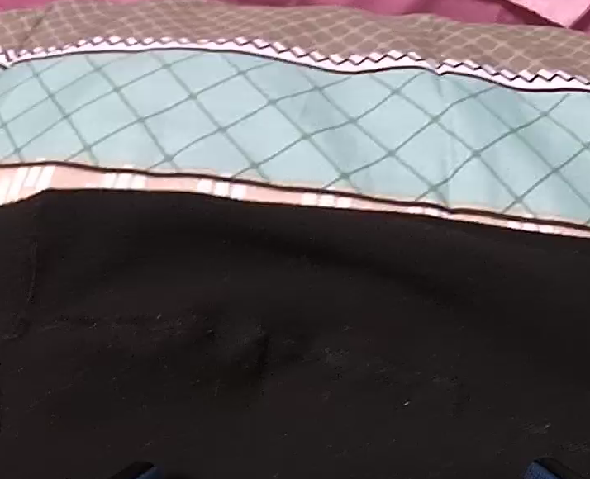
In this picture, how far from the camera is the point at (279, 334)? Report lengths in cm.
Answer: 20.0 centimeters.
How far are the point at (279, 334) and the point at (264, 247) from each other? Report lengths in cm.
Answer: 3.5 centimeters.
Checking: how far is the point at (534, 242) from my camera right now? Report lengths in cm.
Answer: 22.8 centimeters.
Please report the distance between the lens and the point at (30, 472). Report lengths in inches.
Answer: 6.5 inches.
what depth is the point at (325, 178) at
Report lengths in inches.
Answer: 10.1 inches.
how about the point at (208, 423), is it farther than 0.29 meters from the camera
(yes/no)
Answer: No.
